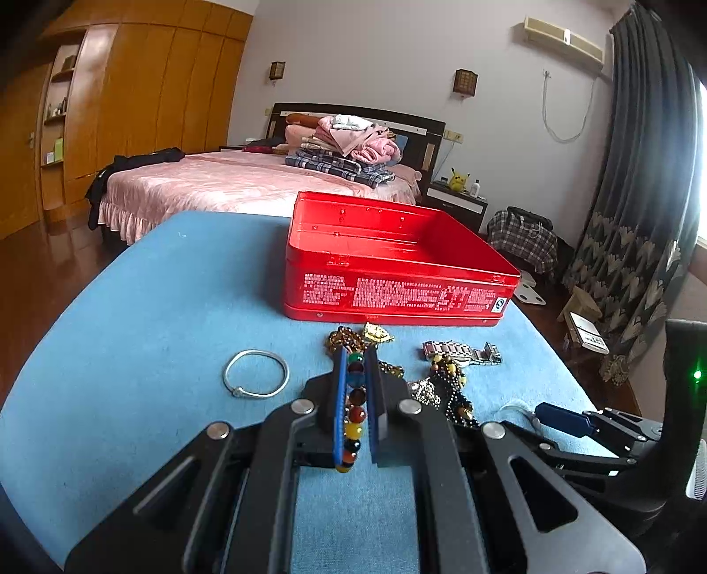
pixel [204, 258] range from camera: 303 mm.
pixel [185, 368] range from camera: 165 mm.
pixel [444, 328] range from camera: 269 mm.
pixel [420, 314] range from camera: 255 mm.
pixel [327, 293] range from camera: 228 mm.
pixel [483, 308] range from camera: 268 mm.
